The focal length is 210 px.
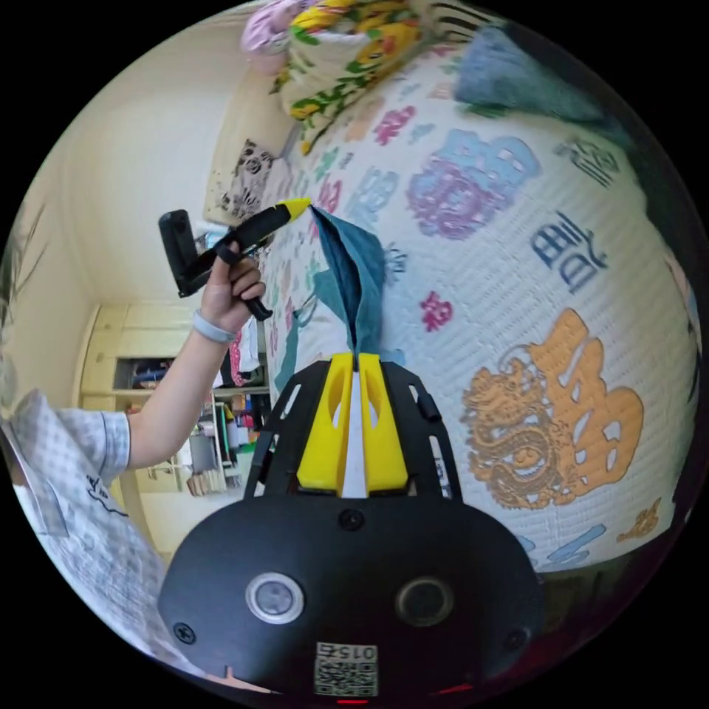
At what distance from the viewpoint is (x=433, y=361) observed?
0.237m

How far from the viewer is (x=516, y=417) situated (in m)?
0.156

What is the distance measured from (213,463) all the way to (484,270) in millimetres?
2908

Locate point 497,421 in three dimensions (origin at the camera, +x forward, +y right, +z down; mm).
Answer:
(172, 139, 61)

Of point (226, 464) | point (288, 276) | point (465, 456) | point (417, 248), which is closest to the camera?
point (465, 456)

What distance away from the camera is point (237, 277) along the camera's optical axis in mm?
231

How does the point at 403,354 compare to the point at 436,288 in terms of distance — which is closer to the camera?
the point at 436,288

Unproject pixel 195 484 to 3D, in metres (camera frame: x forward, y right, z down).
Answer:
(1.604, -1.754, 1.356)

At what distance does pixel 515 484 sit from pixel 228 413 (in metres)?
2.812

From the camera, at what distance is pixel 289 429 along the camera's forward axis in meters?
0.074

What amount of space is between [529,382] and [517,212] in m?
0.166

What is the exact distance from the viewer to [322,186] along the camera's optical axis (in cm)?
50.0

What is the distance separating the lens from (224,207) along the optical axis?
116.7 centimetres

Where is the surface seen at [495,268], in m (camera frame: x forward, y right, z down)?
(0.167, 0.138, -0.090)

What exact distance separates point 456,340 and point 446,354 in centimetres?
2.0

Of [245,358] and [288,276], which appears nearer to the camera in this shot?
[288,276]

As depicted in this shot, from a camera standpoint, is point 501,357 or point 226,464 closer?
point 501,357

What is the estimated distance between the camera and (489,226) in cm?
16.4

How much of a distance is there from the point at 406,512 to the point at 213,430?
104.23 inches

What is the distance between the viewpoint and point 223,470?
1835mm

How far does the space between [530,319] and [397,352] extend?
0.569 ft

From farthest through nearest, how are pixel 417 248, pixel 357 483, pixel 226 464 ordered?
pixel 226 464 > pixel 357 483 > pixel 417 248

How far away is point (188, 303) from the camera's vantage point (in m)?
2.156
